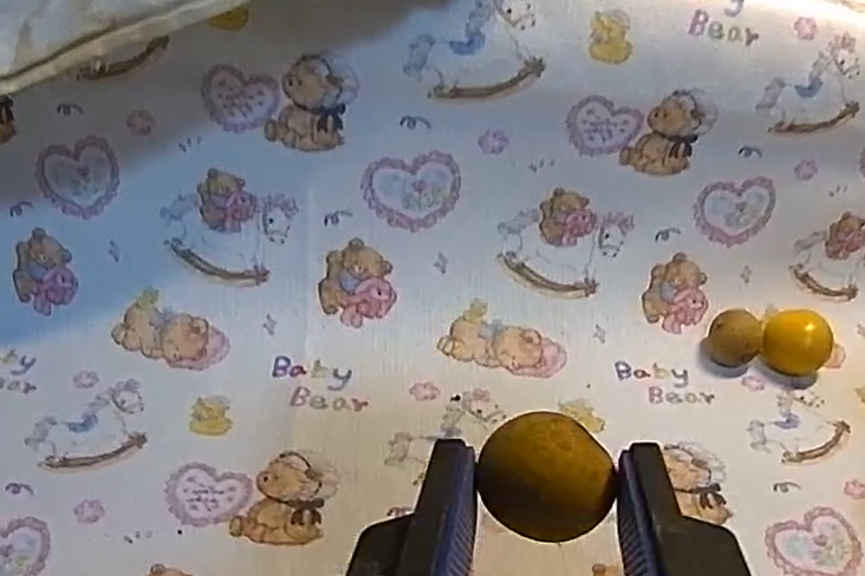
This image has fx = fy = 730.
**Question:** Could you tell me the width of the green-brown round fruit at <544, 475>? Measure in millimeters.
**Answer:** 24 millimeters

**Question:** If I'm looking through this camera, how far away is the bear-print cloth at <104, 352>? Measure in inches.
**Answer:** 9.6 inches

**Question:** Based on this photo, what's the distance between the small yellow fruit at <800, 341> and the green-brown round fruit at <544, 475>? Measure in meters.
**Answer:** 0.197 meters

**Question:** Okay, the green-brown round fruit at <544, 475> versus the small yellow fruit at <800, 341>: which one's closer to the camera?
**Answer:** The green-brown round fruit

